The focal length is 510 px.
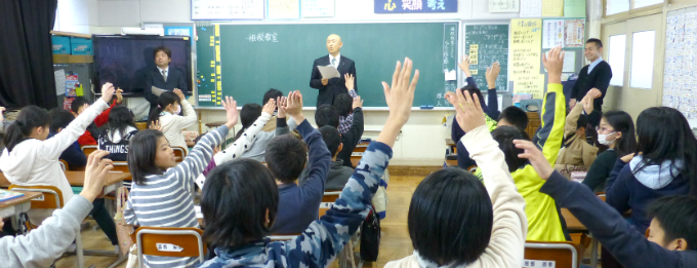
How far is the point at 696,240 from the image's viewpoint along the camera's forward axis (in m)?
1.34

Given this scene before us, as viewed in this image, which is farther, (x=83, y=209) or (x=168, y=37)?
(x=168, y=37)

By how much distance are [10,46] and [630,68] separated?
20.3 feet

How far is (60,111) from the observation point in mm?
3984

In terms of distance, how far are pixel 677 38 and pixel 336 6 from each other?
3.45 meters

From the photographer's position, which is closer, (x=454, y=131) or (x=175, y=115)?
(x=454, y=131)

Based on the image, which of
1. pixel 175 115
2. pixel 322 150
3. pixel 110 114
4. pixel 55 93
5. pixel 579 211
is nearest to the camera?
pixel 579 211

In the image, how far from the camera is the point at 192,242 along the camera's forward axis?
207cm

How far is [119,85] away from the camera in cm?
598

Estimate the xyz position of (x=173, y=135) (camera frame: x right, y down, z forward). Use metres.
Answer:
(-1.52, 0.01, 4.39)

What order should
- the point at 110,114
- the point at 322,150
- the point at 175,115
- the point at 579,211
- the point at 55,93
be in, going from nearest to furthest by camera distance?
the point at 579,211 < the point at 322,150 < the point at 110,114 < the point at 175,115 < the point at 55,93

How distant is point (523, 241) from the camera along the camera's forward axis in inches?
46.1

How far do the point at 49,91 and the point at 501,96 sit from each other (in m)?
5.03

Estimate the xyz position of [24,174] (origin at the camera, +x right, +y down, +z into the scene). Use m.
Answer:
(-1.91, 0.24, 2.97)

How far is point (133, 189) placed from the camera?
2.19 meters

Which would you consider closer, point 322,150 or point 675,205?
point 675,205

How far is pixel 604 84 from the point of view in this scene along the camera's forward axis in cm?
517

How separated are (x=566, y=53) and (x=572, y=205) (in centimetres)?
520

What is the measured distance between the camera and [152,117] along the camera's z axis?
4.60 meters

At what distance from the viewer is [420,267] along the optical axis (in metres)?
1.09

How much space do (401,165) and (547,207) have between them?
438cm

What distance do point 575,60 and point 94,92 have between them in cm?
559

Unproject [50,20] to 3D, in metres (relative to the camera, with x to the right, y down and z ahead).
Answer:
(-3.20, -1.22, 5.44)
